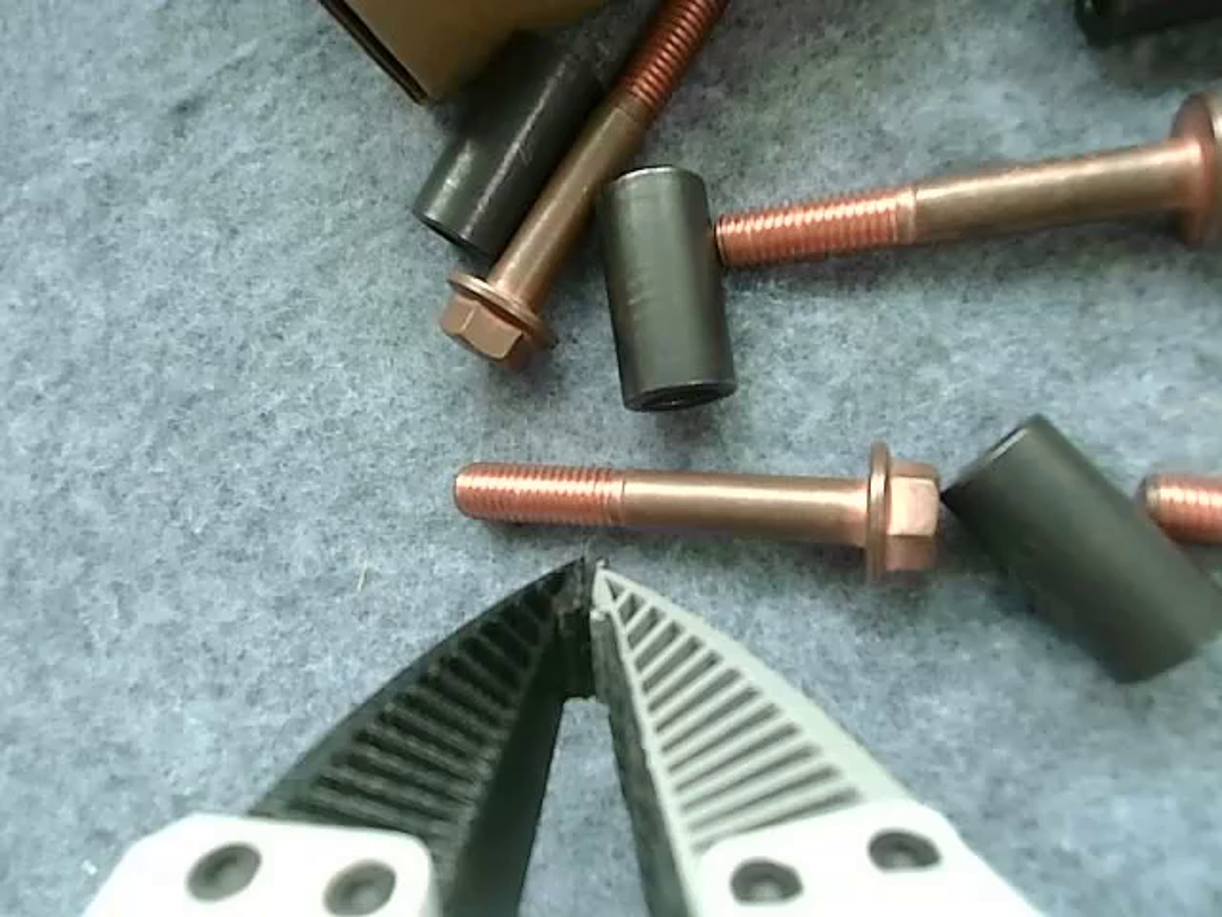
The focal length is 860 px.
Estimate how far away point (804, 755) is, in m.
0.09
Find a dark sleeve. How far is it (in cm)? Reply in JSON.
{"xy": [669, 287], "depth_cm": 13.0}
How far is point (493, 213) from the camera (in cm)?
13.8
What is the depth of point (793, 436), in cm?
13.8
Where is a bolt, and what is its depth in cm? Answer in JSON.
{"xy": [688, 501], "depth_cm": 13.2}
